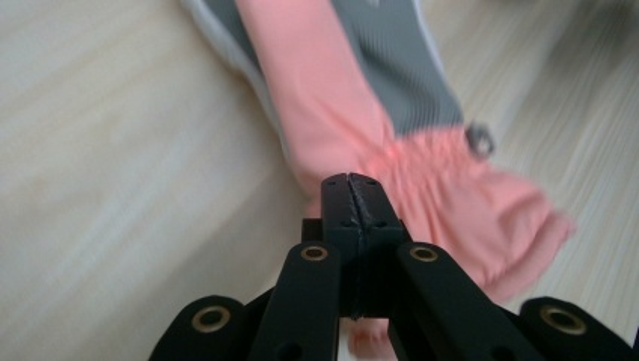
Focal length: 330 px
how far is it the glove @ 332,91 to the spot at pixel 155,263
Report lengths in cm.
Answer: Approximately 10.3 cm
how far is it the spot at pixel 398,313 to the spot at pixel 187,254
Report lengths in cm.
Answer: Approximately 9.3 cm
how far is it the spot at pixel 166,92 to the spot at pixel 225,30
Report lengths in cm.
Answer: Approximately 4.1 cm
how far is it the spot at pixel 104,124 to the spot at pixel 324,178
Report lengths in cm.
Answer: Approximately 10.0 cm
